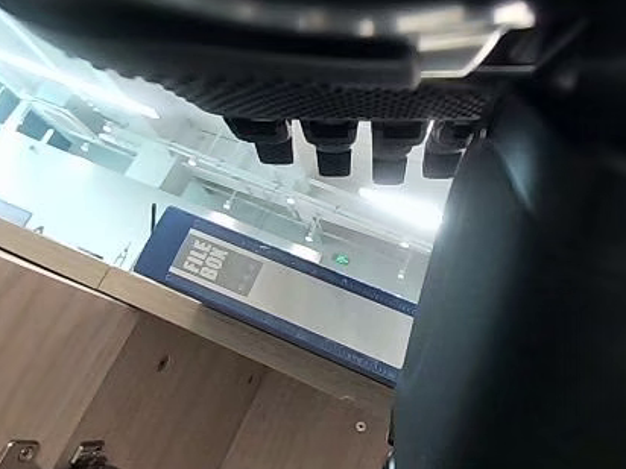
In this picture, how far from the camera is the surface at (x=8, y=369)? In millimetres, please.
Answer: Its depth is about 226 millimetres.
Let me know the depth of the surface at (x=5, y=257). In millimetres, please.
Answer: Depth: 213 millimetres.
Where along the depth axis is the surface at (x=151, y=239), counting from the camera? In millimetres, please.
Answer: It's roughly 244 millimetres from the lens.
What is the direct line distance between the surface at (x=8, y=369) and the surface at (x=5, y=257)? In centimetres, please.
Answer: The distance is about 5.4 centimetres.
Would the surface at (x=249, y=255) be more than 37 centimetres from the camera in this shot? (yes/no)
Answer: no
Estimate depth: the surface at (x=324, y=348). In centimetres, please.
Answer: Depth: 21.6 centimetres.
